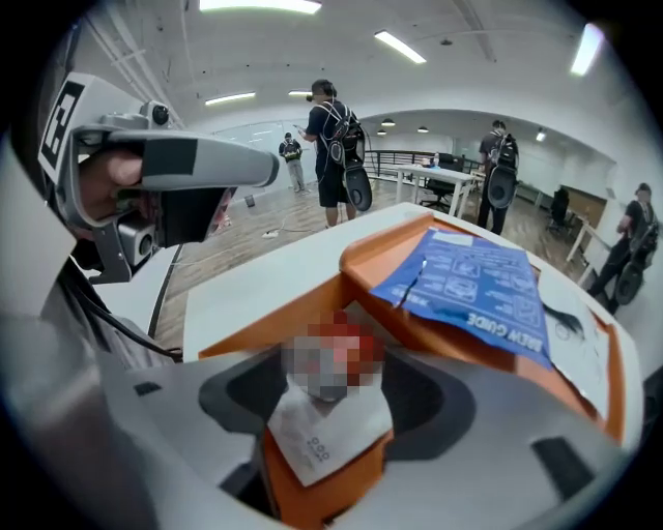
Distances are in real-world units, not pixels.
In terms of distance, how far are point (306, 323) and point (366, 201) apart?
156.4cm

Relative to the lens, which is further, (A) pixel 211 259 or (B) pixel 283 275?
(A) pixel 211 259

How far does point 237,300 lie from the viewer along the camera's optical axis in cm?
19.1

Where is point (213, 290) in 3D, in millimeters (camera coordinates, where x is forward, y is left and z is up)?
(208, 188, -34)

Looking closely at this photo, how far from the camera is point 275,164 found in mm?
80

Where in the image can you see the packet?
(325, 429)

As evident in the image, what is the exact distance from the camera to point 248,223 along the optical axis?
2.607 meters

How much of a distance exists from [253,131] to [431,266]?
5842 mm

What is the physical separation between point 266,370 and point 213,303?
0.182 meters

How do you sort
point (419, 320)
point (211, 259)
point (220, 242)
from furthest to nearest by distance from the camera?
1. point (220, 242)
2. point (211, 259)
3. point (419, 320)

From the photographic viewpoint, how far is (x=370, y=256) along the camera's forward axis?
0.124 metres

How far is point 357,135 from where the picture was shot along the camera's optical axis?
3.614 feet

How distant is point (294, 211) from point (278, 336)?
2.963 metres

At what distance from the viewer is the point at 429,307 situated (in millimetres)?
70

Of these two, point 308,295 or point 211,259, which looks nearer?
point 308,295

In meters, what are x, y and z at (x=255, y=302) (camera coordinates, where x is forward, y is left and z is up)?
(0.187, 0.102, -0.044)

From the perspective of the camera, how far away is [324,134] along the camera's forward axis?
3.579 feet

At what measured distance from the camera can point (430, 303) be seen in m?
0.071
